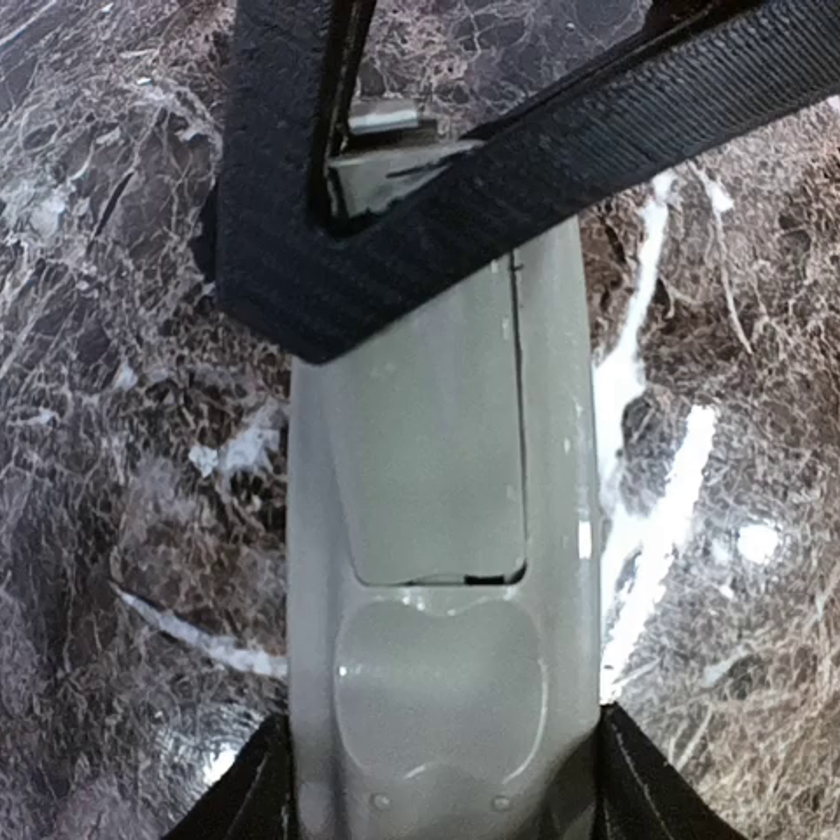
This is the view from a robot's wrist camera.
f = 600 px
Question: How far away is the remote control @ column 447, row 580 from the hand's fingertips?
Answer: 3.3 centimetres.

